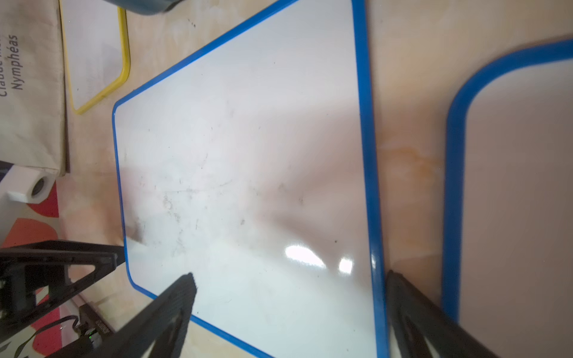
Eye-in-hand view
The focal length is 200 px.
**Question:** Looking at this photo, what's the depth of the thin blue strip @ [454, 152] in inches? Number only.
**Answer:** 3.1

**Question:** Determine the axial distance between the fingertips and the blue-rimmed whiteboard @ [245, 140]. Measure in inches. Number only.
**Answer:** 2.7

**Question:** Along the gripper frame's vertical axis, how far is the thin blue strip @ [454, 152] from where the gripper points in inches?
**Answer:** 2.4 up

**Question:** Which vertical way does the arm shift, in its camera's picture, to aim straight at the blue-rimmed whiteboard @ [245, 140]?
**Answer:** up

**Question:** How far do I need to slide sideways to line up with the blue-rimmed whiteboard @ [245, 140] in inches?
**Answer:** 1.1 to the left

